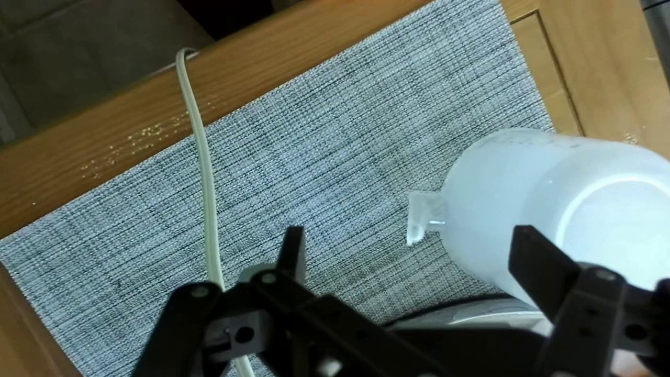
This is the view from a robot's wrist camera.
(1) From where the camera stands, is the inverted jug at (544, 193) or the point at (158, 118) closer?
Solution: The inverted jug at (544, 193)
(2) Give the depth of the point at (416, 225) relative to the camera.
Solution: 12.1 in
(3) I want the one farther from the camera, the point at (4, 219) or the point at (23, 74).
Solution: The point at (23, 74)
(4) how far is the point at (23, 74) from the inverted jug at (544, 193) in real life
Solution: 44.9 in
